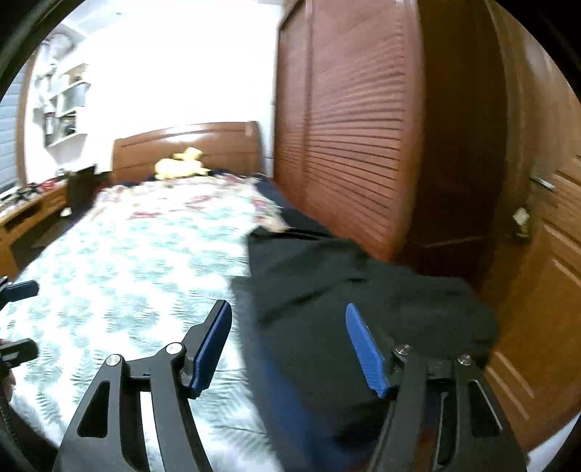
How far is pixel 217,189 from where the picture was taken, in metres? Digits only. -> 1.54
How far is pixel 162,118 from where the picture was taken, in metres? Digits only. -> 1.56
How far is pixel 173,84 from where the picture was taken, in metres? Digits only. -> 1.45
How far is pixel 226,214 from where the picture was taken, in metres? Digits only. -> 1.01
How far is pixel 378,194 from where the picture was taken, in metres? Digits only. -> 0.61
